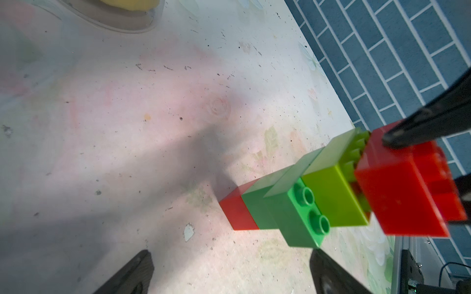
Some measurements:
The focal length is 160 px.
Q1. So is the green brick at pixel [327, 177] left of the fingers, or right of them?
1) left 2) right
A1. 2

